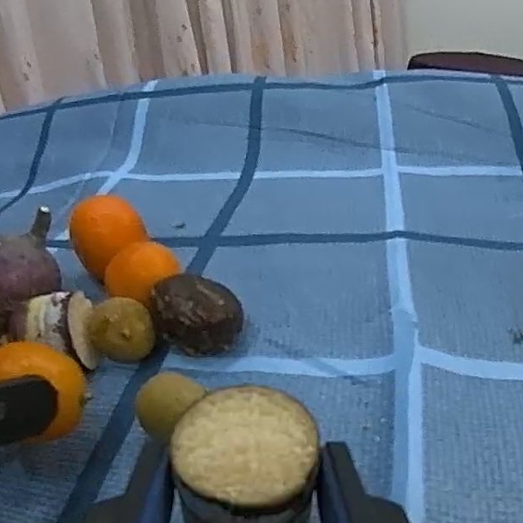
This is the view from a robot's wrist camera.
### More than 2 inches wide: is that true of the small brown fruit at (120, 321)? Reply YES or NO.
NO

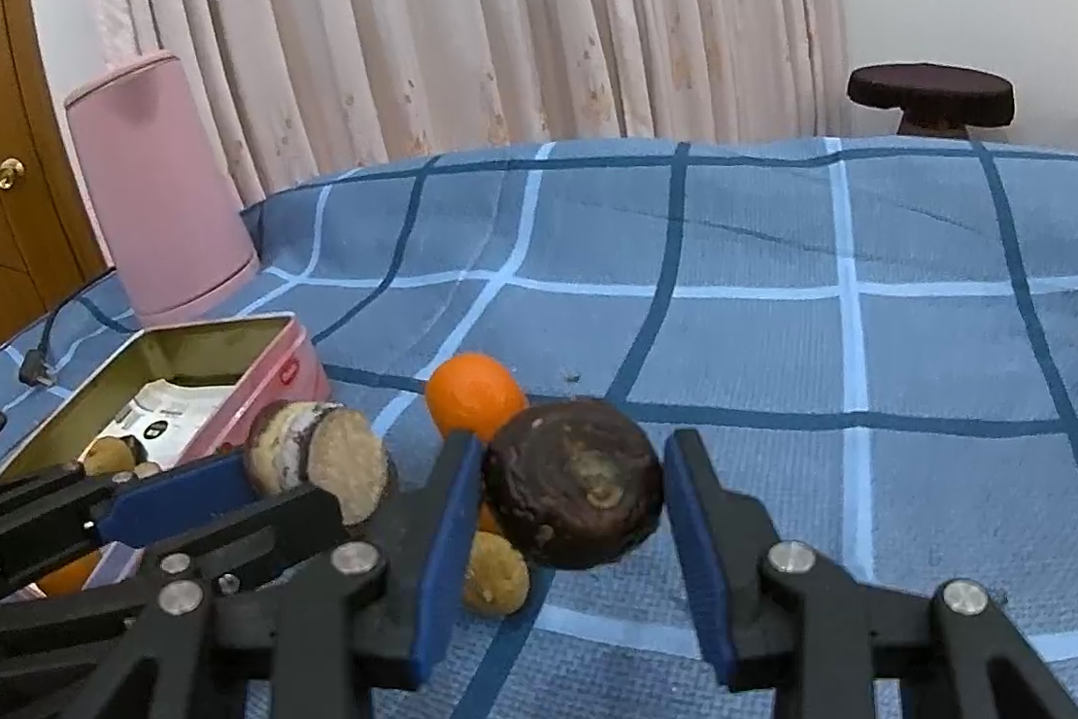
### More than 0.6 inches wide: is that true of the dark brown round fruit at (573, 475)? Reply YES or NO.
YES

